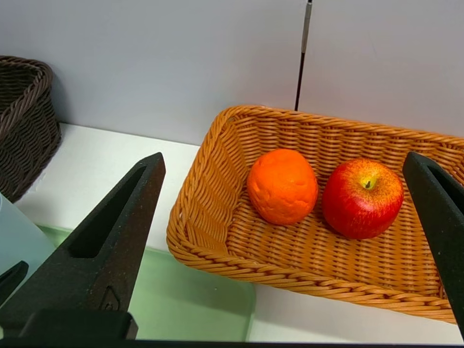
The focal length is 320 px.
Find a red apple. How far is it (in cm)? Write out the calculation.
Pixel: (363, 191)
Edge pixels: (340, 233), (382, 164)
Apparent span = √((382 - 340)² + (233 - 164)²) = 81 px
Actual span ≈ 8.1 cm
Depth = focal length · actual span / apparent span = 320 · 8.1 / 81 = 32.0 cm
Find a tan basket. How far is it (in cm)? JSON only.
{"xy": [376, 272], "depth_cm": 31.7}
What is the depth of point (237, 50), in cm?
31.4
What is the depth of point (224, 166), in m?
0.345
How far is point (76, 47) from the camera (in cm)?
35.7
